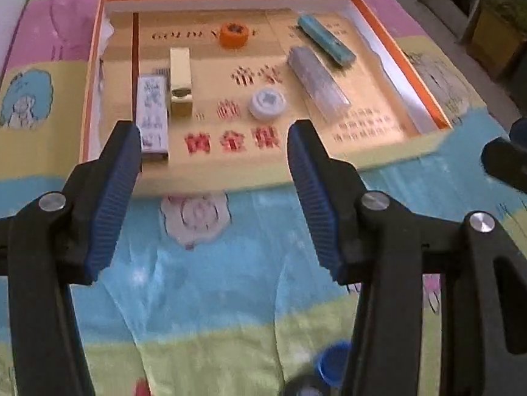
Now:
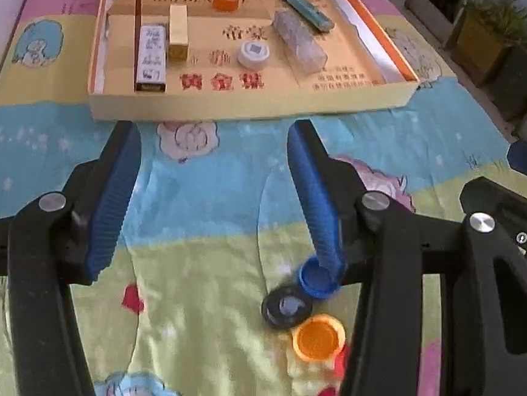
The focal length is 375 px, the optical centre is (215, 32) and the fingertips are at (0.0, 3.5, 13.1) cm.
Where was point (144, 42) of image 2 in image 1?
[142, 99]
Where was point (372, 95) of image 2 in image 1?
[401, 147]
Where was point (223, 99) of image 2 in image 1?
[234, 164]
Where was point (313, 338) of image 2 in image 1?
out of view
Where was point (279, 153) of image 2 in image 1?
[298, 225]
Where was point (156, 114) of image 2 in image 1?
[158, 188]
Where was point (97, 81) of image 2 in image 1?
[91, 148]
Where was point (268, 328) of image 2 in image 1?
out of view
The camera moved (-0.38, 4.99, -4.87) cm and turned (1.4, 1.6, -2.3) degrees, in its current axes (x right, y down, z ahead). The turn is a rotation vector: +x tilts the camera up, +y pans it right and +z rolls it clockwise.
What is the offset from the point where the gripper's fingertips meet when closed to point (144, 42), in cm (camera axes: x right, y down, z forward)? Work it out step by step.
Match in image 1: (142, 99)
Lens distortion: small
With the camera's turn undone = (142, 99) rotated by (-1.4, -1.6, 2.3) degrees = (128, 106)
Shift in y = 106 - 42 = 64 px
Pixels from centre = 106 - 32 = 74 px
Depth = (focal length × move down - pixels from centre × move ahead) / shift = (375 × 4.99 - 74 × (-4.87)) / 64 = (1871.25 - (-360.38)) / 64 = 2231.63 / 64 = 34.9 cm
Right of the camera = (x - centre x) × depth / focal length = (144 - 215) × 34.9 / 375 = -6.6 cm
Down from the camera = (y - centre y) × depth / focal length = (42 - 32) × 34.9 / 375 = 0.9 cm
From the fingertips = (right, down, depth) - fingertips = (-6.6, 0.9, 34.9) - (0.0, 3.5, 13.1) = (-6.6, -2.6, 21.8) cm
Between the fingers? no
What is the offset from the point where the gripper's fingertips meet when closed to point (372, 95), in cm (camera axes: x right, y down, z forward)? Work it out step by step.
Match in image 1: (401, 147)
Lens distortion: too large to triangulate
Depth ≈ 31.7 cm
Right of the camera ≈ 14.3 cm
Down from the camera ≈ 5.8 cm
From the fingertips = (right, down, depth) - fingertips = (14.3, 5.8, 31.7) - (0.0, 3.5, 13.1) = (14.3, 2.3, 18.6) cm
Between the fingers? no
